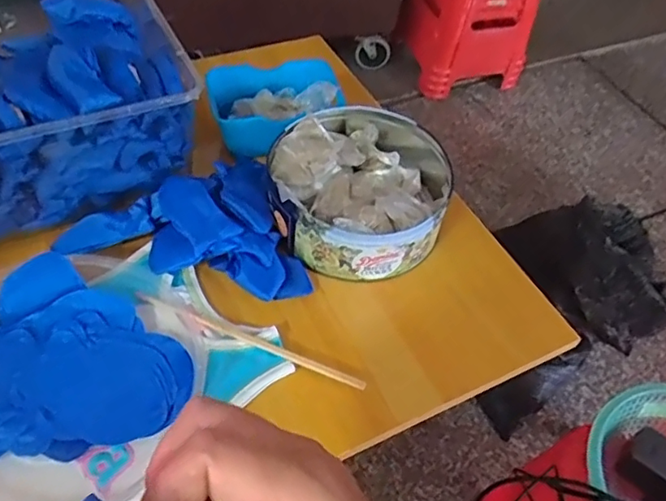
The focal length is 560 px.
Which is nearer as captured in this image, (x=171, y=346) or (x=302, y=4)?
(x=171, y=346)

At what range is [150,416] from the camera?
45.9 centimetres

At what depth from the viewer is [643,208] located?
1.325 meters

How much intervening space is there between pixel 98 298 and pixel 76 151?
134 millimetres

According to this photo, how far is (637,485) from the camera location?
2.169ft

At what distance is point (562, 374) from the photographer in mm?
969

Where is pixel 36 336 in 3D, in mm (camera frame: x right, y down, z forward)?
(-248, 72, 471)

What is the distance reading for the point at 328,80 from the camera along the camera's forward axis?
0.667 m

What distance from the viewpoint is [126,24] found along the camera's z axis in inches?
26.08

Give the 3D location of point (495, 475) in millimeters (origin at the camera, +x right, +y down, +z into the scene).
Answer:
(264, 365, 916)

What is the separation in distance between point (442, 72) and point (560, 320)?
1001 millimetres

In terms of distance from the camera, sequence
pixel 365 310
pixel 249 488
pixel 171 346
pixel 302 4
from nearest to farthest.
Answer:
pixel 249 488 < pixel 171 346 < pixel 365 310 < pixel 302 4

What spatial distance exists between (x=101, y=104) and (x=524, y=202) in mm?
1038

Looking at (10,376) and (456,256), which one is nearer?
(10,376)

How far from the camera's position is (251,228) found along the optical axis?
1.804ft

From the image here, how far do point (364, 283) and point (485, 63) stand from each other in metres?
1.117

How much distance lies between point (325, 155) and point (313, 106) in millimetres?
108

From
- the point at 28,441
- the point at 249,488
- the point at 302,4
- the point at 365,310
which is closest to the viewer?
the point at 249,488

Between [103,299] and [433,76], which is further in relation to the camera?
[433,76]

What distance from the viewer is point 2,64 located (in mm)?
619

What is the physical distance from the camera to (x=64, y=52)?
513 millimetres

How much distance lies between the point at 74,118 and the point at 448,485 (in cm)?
76.2

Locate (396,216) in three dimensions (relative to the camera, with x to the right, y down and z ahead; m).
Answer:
(0.061, -0.032, 0.535)
